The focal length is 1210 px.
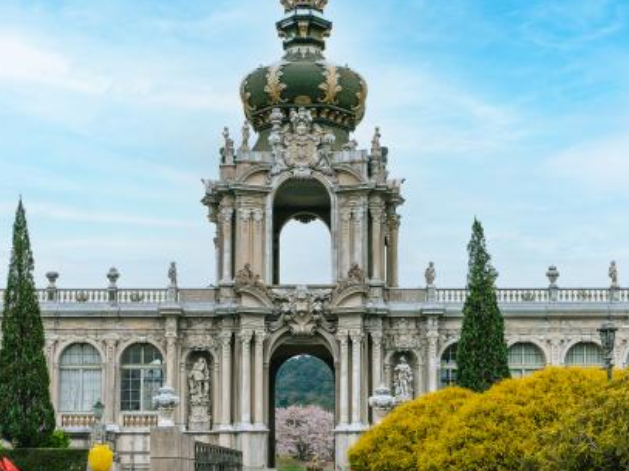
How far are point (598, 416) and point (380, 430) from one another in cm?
1372

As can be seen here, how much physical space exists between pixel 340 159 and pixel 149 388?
13.2 meters

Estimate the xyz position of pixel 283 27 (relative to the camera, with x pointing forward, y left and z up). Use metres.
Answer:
(59.37, 1.51, 10.22)

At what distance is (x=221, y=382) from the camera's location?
52218mm

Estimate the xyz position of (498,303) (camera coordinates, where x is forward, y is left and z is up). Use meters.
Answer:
(53.20, -8.07, -2.99)

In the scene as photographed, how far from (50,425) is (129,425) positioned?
33.1 feet

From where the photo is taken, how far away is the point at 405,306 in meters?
53.5

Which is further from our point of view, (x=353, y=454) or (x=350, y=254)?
(x=350, y=254)

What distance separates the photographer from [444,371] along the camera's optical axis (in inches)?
2114

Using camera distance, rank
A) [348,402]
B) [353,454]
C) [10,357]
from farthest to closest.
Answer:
[348,402] > [10,357] > [353,454]

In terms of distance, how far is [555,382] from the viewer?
29.8 m

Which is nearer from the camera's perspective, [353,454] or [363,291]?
[353,454]

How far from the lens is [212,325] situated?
5350cm

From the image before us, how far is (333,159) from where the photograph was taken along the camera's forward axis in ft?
177

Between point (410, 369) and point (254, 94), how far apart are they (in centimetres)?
1530

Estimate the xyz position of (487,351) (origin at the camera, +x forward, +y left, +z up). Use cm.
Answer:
(4673, -668, -447)

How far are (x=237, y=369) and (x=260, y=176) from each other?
856cm

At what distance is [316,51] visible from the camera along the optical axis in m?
58.9

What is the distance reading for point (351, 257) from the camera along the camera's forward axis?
53003 mm

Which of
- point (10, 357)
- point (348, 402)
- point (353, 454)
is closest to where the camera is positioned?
point (353, 454)

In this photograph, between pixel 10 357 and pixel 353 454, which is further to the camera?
pixel 10 357

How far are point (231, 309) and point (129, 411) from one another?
6.64 meters

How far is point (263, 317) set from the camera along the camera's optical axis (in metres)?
51.7
